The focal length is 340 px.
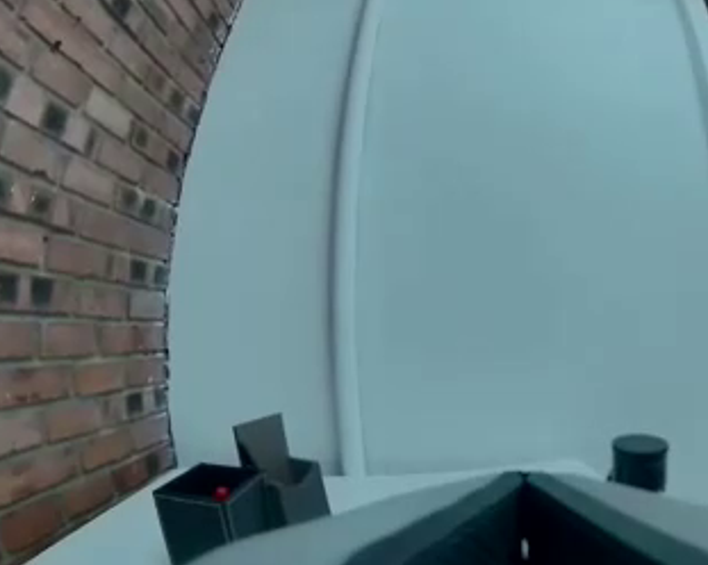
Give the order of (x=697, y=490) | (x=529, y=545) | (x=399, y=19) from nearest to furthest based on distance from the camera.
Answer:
(x=529, y=545)
(x=697, y=490)
(x=399, y=19)

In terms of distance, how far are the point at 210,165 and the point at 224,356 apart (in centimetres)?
39.2

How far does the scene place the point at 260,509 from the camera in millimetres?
348

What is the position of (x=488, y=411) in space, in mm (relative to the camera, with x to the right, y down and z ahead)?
(232, 240, 572)

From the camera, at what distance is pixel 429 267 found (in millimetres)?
631

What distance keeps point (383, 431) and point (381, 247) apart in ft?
1.123

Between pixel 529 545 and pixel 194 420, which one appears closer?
pixel 529 545

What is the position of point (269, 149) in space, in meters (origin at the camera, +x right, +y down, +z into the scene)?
(-0.183, -0.270, 0.738)

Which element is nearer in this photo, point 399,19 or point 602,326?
point 602,326

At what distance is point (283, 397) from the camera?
66.2cm

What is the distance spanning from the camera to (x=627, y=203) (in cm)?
54.6

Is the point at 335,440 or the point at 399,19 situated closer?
the point at 335,440

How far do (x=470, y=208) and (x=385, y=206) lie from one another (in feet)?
0.528

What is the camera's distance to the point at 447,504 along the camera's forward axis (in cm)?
7.9

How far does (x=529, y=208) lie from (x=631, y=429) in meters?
0.508

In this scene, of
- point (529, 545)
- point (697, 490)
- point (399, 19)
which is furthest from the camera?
point (399, 19)

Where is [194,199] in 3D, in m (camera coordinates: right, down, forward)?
(-0.342, -0.171, 0.764)

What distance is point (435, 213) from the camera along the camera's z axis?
2.103 feet

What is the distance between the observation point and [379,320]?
25.29 inches

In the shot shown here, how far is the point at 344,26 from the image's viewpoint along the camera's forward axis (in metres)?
0.750

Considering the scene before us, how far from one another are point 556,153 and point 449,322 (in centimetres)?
41.5

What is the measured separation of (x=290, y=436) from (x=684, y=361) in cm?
82.0

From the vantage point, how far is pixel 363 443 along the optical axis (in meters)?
0.612
